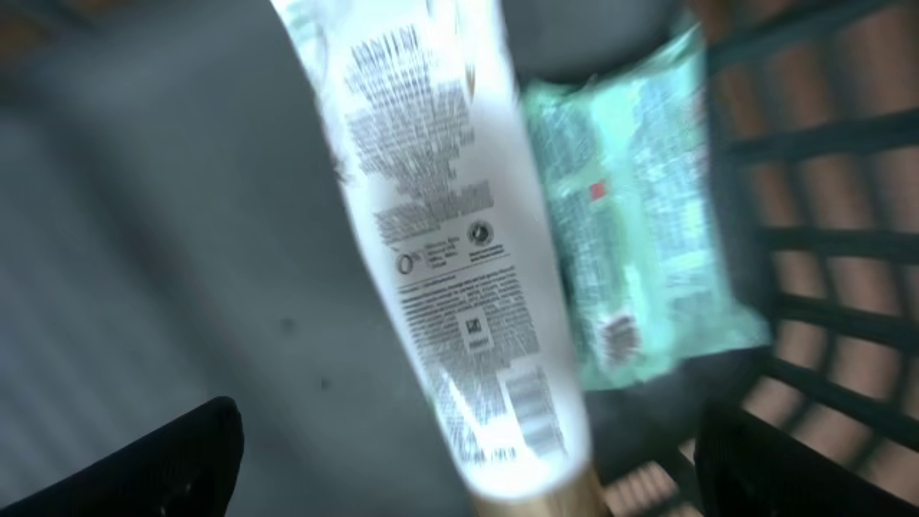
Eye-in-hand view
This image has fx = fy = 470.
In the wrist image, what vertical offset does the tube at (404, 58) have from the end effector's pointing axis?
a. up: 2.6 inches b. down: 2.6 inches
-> a
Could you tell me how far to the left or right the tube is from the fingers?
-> left: 0.7 inches
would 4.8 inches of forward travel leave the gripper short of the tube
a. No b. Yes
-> a
